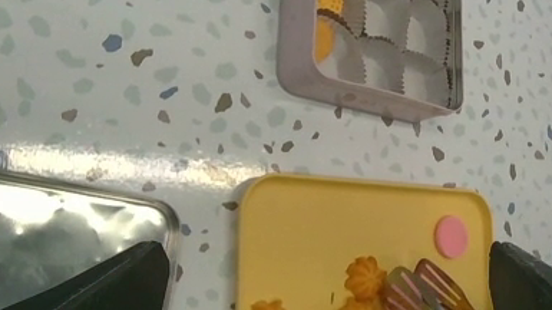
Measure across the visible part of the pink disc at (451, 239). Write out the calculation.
Physical span: about 4.4 cm
Endpoints: (451, 215), (451, 257)
Span in the image = 257 - 215 = 42 px
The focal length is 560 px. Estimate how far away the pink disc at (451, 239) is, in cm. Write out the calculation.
Depth = focal length * physical span / span in the image = 560 * 4.4 / 42 = 58.7 cm
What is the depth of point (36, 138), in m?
0.374
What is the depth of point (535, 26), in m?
0.758
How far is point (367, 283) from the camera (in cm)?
50.9
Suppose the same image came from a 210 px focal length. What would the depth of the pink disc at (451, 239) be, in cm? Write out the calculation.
Depth = focal length * physical span / span in the image = 210 * 4.4 / 42 = 22.0 cm
